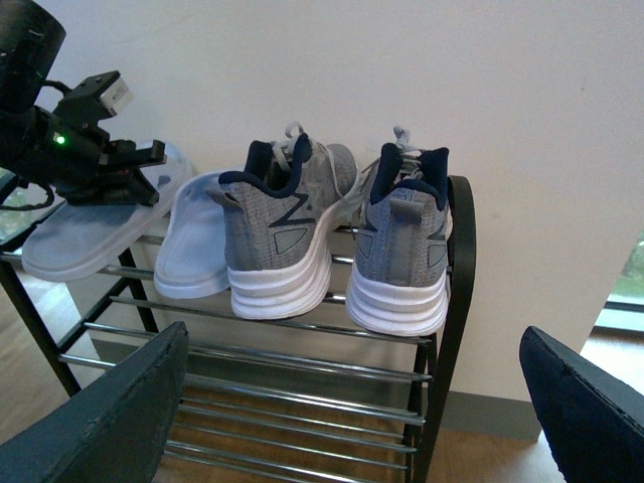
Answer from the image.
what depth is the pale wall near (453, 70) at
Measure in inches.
18.1
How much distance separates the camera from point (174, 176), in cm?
50.1
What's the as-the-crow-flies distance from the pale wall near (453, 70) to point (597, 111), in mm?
168
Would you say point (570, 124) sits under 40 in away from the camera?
yes
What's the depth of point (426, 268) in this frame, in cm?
30.2
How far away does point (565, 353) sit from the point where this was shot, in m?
0.084
